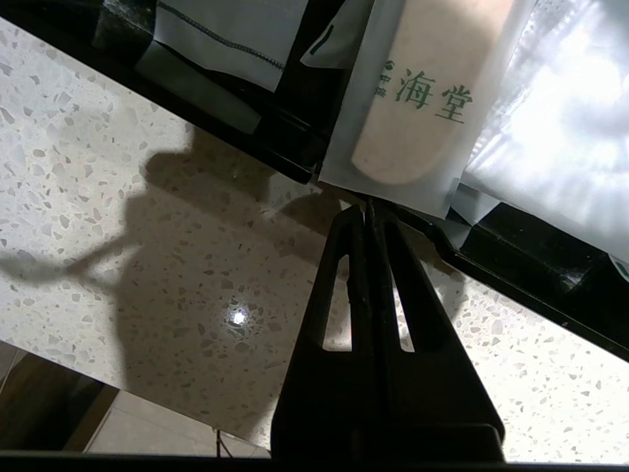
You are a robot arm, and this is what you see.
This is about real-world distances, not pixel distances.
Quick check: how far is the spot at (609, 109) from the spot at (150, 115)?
0.142 m

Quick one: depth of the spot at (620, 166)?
0.116 m

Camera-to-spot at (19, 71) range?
0.144 m

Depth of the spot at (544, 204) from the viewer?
0.122 m

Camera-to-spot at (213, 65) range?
0.131 m

